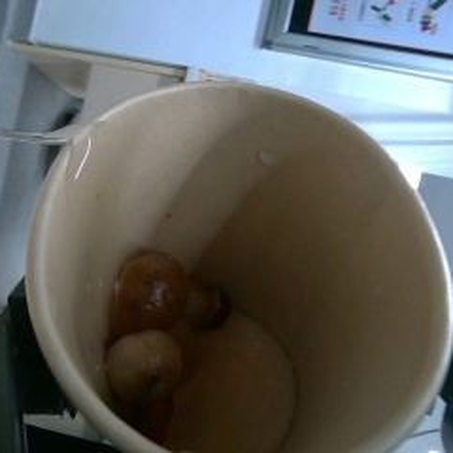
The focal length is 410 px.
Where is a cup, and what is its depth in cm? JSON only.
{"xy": [219, 174], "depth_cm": 12.8}
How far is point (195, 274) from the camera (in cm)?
16.4
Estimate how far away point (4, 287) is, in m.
1.83
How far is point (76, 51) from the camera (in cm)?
148.9
